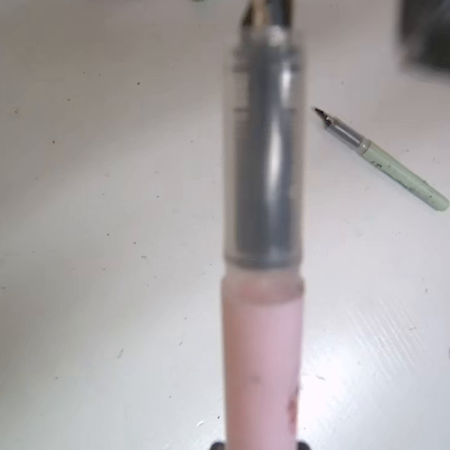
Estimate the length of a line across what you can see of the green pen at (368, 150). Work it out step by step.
Actual span ~ 12.2 cm
Edge pixels: (316, 113), (448, 207)
Apparent span = sqrt((448 - 316)**2 + (207 - 113)**2) = 162 px
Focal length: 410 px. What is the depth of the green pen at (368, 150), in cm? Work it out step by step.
Depth = focal length * actual span / apparent span = 410 * 12.2 / 162 = 30.9 cm
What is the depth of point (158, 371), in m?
0.219
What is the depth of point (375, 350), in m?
0.271
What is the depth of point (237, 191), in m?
0.049
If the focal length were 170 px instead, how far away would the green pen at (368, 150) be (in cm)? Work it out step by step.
Depth = focal length * actual span / apparent span = 170 * 12.2 / 162 = 12.8 cm
